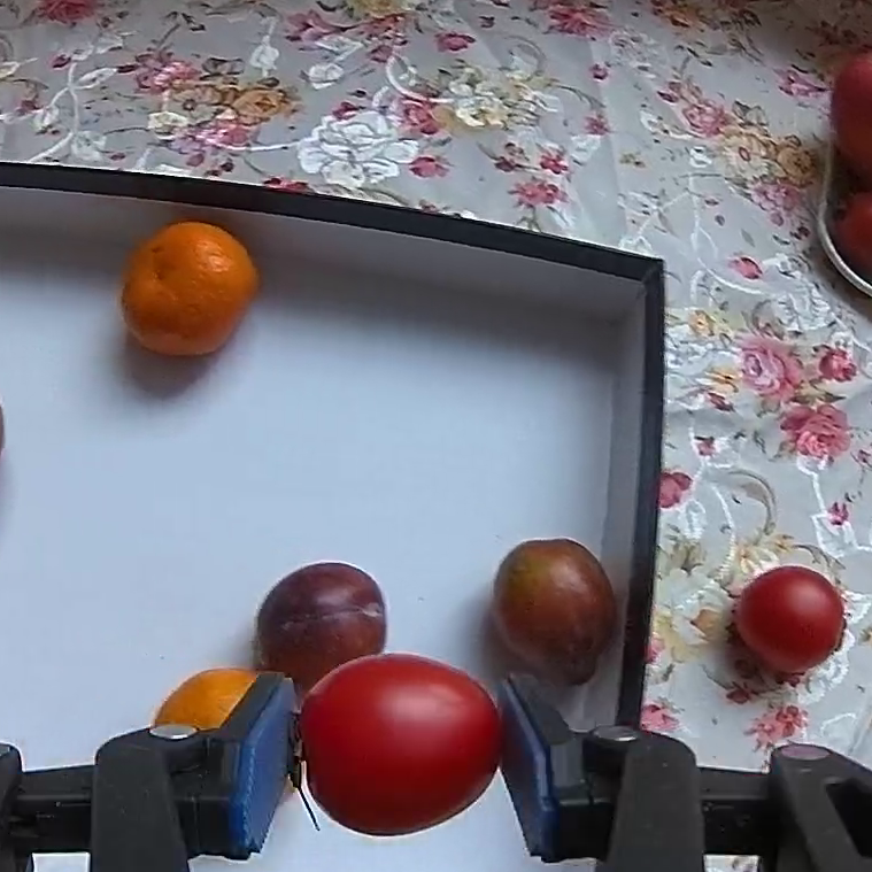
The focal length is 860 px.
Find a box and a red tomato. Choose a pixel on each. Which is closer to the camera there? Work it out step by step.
Box: pixel (429, 395), depth ~ 27.5 cm
Red tomato: pixel (403, 738), depth ~ 12.7 cm
Comparison: 12.7 < 27.5
Closer: red tomato
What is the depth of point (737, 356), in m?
0.295
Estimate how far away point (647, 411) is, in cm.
24.5
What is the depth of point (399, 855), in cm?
23.2
